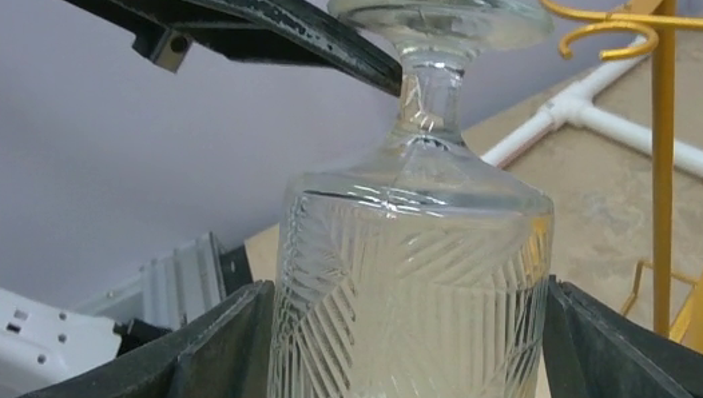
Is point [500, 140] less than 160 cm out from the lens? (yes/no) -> Yes
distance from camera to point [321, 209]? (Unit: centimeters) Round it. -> 13 cm
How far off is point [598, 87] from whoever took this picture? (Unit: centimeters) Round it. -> 69 cm
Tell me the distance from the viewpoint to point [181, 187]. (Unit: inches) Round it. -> 28 in
